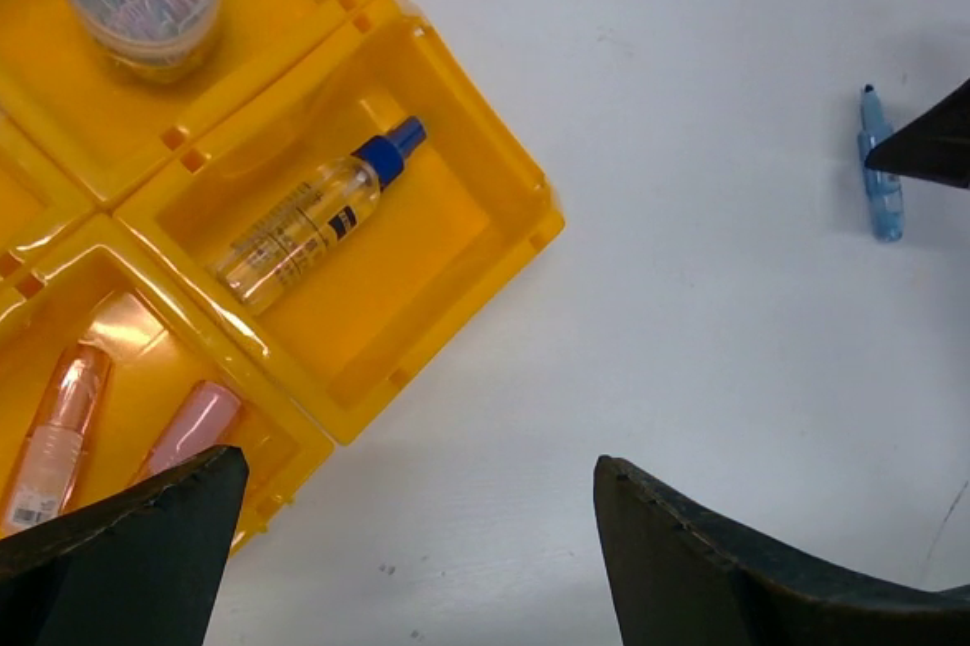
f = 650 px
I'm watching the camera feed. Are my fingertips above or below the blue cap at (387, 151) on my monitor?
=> below
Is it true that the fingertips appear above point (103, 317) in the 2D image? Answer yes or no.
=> no
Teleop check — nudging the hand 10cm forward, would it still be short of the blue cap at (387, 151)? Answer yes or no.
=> yes
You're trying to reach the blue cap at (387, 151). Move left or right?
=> left
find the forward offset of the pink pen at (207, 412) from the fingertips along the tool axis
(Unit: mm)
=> about 95mm
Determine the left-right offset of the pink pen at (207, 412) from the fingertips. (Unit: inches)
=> 3.9in left
